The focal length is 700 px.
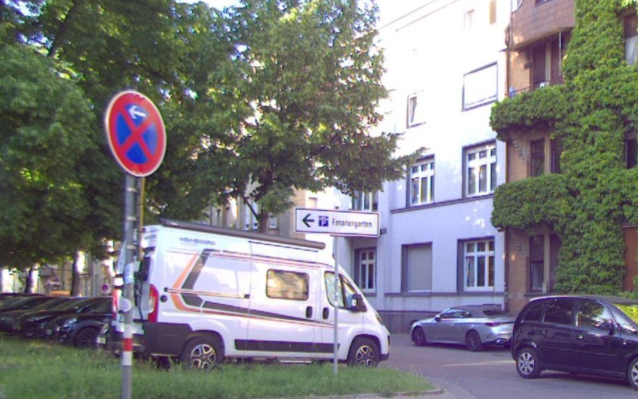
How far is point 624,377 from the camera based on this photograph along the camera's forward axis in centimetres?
1098

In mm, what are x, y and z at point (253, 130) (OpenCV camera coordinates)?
(-1452, -1516, 16997)

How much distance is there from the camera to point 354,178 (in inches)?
724

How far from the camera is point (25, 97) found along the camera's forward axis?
1514 centimetres

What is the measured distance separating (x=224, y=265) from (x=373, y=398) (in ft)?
13.9

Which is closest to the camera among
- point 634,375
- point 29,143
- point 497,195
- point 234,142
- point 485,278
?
point 634,375

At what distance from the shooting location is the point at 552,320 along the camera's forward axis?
41.7ft

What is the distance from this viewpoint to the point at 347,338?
46.1 ft

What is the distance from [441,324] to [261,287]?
11.4 metres

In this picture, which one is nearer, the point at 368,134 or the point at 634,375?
the point at 634,375

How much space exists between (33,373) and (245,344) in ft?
12.4

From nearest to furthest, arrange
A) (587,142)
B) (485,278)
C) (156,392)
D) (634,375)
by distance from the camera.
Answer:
(156,392) < (634,375) < (587,142) < (485,278)

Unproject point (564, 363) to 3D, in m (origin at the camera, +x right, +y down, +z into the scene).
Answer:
(4.58, 2.92, 12.30)

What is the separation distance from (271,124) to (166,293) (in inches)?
222

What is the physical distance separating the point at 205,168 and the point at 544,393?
428 inches

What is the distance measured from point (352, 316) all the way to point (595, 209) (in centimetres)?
1110

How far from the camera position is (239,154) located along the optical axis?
58.4 feet

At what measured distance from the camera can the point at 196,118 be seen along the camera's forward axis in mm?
17713

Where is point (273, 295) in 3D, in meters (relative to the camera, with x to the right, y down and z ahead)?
(-0.82, 1.72, 13.17)

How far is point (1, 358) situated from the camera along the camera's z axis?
13.6m

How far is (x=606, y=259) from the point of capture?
2103 cm

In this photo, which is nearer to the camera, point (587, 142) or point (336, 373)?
point (336, 373)

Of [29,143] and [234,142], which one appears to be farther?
[234,142]
